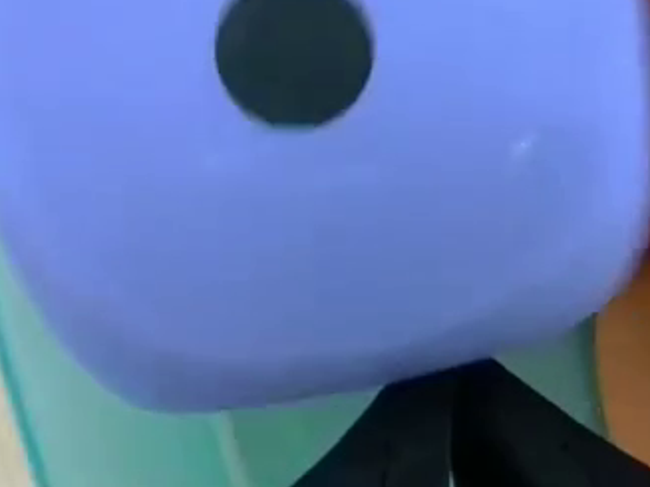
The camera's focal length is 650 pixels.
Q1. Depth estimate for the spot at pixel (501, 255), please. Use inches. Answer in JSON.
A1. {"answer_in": 2.7}

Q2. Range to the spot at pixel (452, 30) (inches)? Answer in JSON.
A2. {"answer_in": 2.5}

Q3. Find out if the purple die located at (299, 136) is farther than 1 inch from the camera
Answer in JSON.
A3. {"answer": true}

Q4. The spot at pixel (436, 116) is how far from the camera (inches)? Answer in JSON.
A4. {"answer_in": 2.6}

